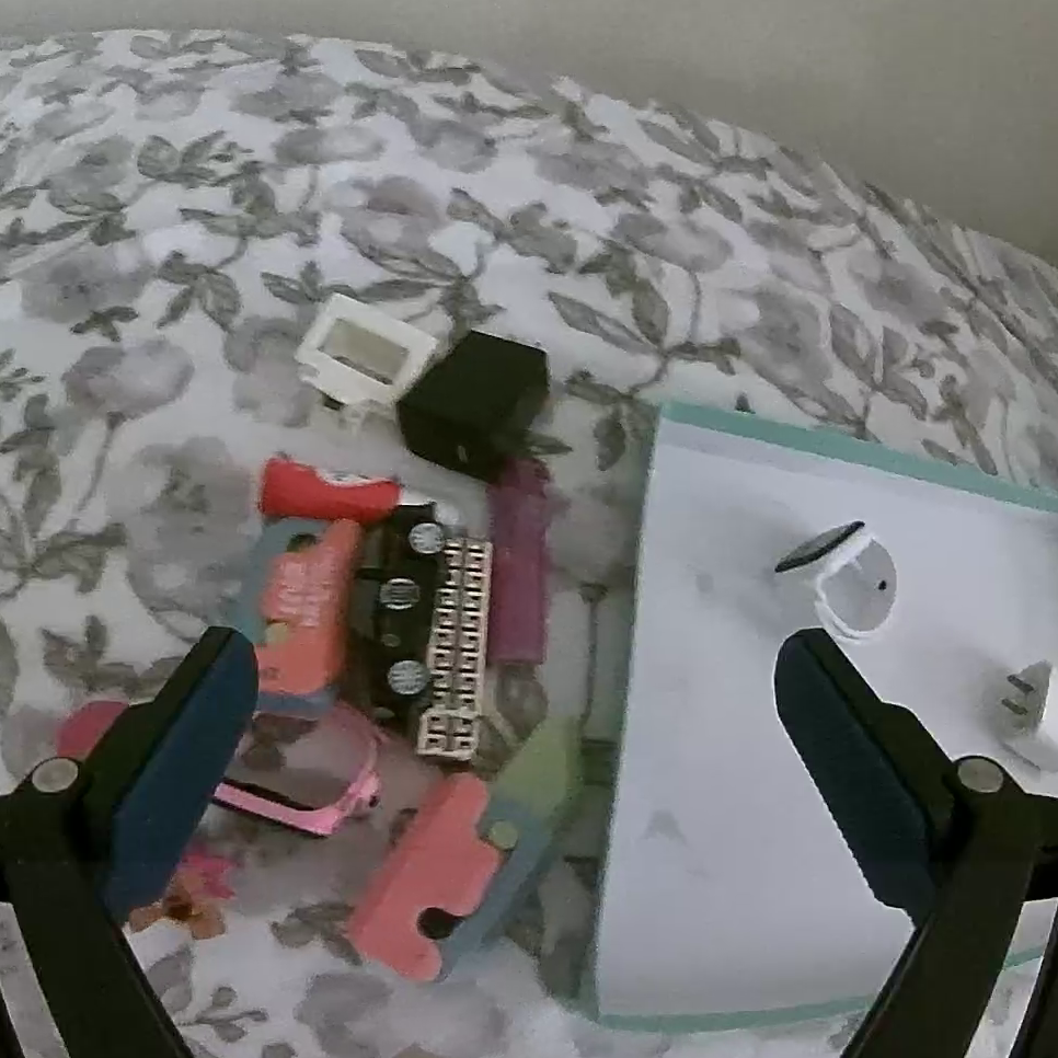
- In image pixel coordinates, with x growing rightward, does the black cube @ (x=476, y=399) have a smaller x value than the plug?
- Yes.
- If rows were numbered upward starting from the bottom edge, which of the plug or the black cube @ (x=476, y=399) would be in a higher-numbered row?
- The black cube.
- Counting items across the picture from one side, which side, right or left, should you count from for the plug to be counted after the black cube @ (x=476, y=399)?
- Left.
